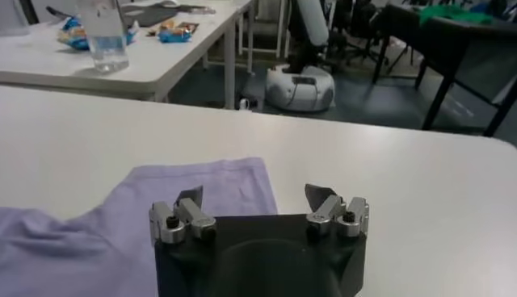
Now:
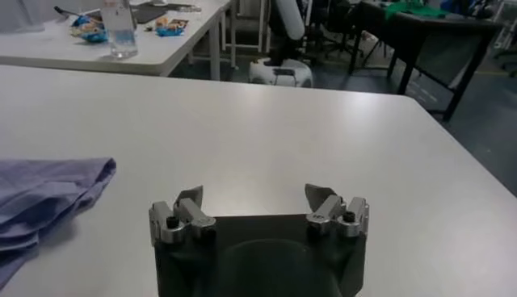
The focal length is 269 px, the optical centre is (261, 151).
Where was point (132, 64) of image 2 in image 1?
[119, 82]
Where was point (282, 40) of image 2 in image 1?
[302, 45]
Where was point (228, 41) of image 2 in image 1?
[245, 45]
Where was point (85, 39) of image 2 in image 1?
[70, 45]
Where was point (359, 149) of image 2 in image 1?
[464, 259]
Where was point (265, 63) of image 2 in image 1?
[283, 70]
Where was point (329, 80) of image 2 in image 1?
[352, 89]
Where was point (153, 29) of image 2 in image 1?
[156, 34]
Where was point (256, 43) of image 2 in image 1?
[274, 47]
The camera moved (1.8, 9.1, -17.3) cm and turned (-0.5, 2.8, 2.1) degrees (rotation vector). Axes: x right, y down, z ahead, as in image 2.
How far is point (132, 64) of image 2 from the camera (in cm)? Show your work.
In image 1: (119, 82)
Lens distortion: small
Corrected for the turn = (119, 82) rotated by (0.5, -2.8, -2.1) degrees = (99, 83)
Parallax in x = 99 - 132 = -33 px
Pixels from centre = 99 - 261 = -162 px
Depth = (focal length * move right - pixels from centre * move ahead) / parallax = (269 * 1.8 - (-162) * (-17.3)) / (-33) = (484.2 - 2802.6) / (-33) = -2318.4 / (-33) = 70.3 cm
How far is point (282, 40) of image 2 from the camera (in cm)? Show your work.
In image 1: (302, 45)
Lens distortion: small
Corrected for the turn = (302, 45) rotated by (0.5, -2.8, -2.1) degrees = (285, 42)
Parallax in x = 285 - 282 = 3 px, too small to triangulate
Depth ≈ 237.4 cm
